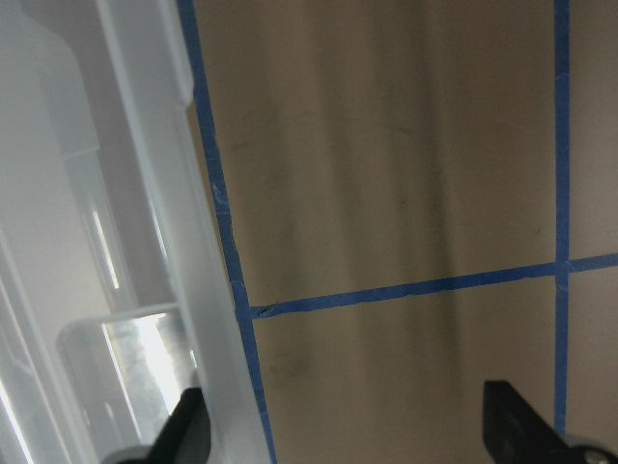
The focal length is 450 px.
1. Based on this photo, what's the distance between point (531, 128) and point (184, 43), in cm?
23.4
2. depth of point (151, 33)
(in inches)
10.9
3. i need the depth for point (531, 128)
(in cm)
30.4
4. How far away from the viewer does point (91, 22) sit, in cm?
27.2
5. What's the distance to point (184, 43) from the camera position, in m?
0.279
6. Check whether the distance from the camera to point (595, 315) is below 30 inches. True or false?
True
